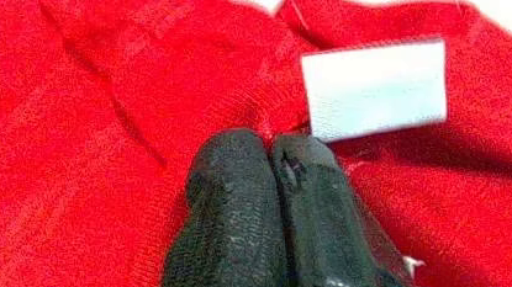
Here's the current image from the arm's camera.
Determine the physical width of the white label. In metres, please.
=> A gripper closing on the white label needs an opening of about 0.017 m.
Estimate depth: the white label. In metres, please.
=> The depth of the white label is 0.097 m.
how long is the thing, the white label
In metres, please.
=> The overall length of the white label works out to 0.029 m.
